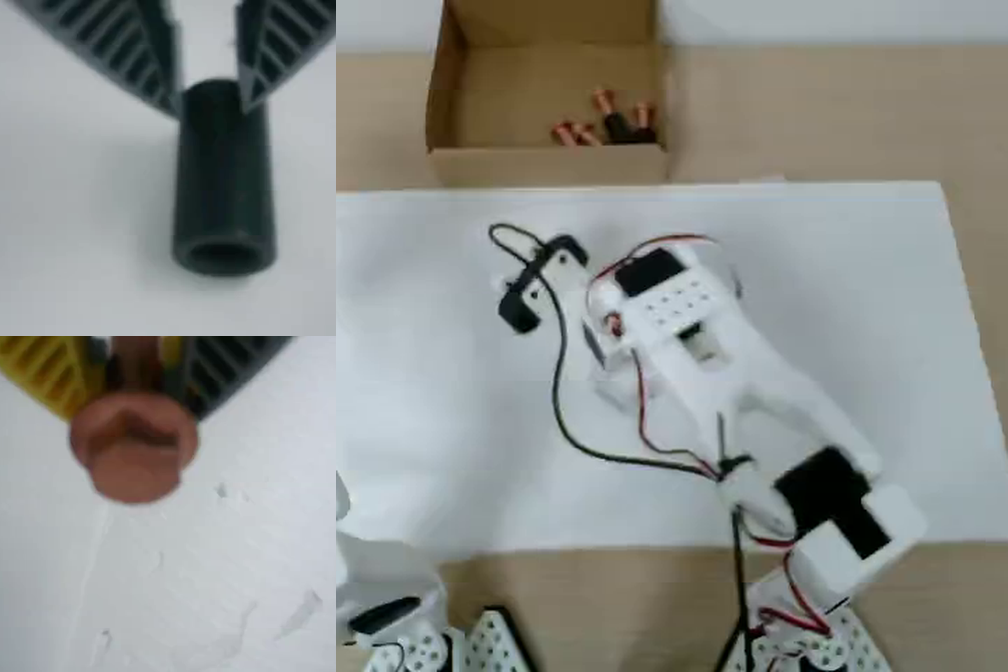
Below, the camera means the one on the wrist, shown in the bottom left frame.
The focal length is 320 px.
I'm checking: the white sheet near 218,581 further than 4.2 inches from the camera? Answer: Yes.
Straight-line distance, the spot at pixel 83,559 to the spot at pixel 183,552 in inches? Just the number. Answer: 3.1
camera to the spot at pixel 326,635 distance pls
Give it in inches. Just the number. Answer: 10.7
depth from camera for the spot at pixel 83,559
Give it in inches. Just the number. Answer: 9.6
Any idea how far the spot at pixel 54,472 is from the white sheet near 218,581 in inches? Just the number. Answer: 5.9
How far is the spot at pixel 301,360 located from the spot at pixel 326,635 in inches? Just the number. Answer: 8.3
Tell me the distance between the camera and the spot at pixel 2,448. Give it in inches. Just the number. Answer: 8.6
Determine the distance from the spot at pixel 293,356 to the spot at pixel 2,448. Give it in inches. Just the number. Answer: 8.0
